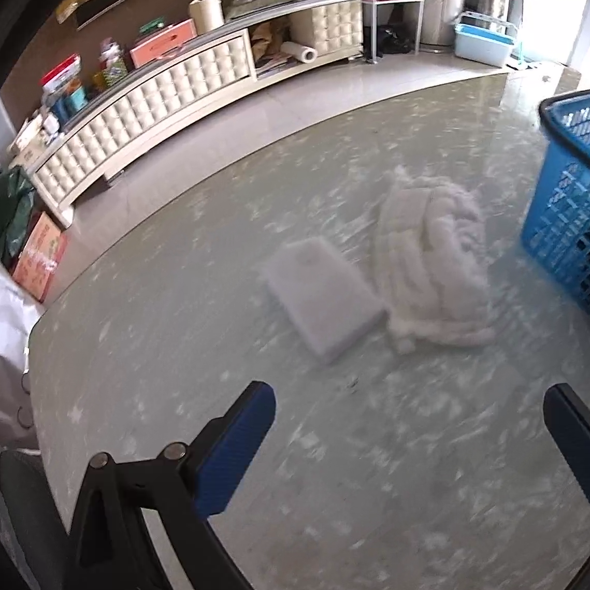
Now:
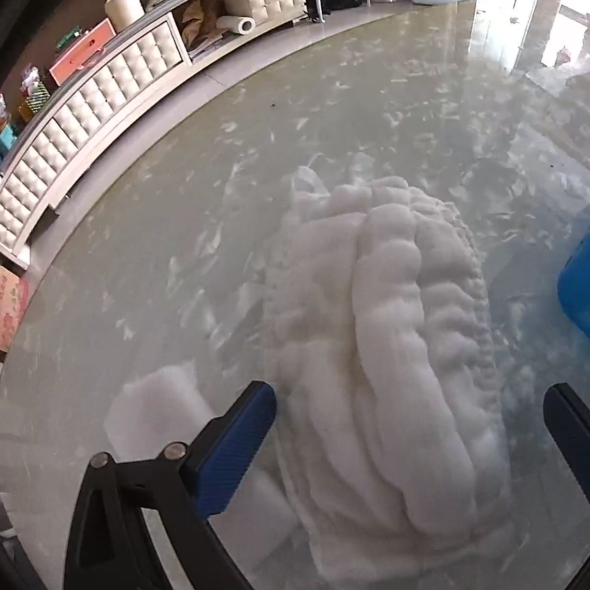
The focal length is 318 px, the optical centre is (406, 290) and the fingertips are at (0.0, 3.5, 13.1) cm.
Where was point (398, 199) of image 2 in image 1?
[447, 185]
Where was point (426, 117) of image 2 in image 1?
[460, 153]
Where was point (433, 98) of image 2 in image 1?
[466, 143]
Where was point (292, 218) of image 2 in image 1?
[395, 187]
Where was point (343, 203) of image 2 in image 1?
[421, 184]
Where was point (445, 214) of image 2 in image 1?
[468, 196]
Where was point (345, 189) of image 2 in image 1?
[422, 178]
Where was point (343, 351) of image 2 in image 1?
[419, 233]
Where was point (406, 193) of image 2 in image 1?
[450, 185]
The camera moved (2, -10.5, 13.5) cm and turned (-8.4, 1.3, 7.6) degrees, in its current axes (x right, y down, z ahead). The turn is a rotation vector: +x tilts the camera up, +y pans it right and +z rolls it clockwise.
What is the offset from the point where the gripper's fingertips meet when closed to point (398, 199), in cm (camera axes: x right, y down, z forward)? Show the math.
In image 1: (447, 185)
Lens distortion: too large to triangulate
Depth by eye ≈ 13.8 cm
Right of the camera ≈ -0.4 cm
Down from the camera ≈ -4.1 cm
Offset = (right, down, depth) − fingertips = (-0.4, -4.1, 13.8) − (0.0, 3.5, 13.1) = (-0.4, -7.6, 0.7) cm
Is that point where the fingertips would close? no
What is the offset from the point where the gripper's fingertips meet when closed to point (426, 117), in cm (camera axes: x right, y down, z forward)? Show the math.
In image 1: (460, 153)
Lens distortion: too large to triangulate
Depth by eye ≈ 18.7 cm
Right of the camera ≈ 1.3 cm
Down from the camera ≈ -11.4 cm
Offset = (right, down, depth) − fingertips = (1.3, -11.4, 18.7) − (0.0, 3.5, 13.1) = (1.3, -14.9, 5.6) cm
Is that point where the fingertips would close? no
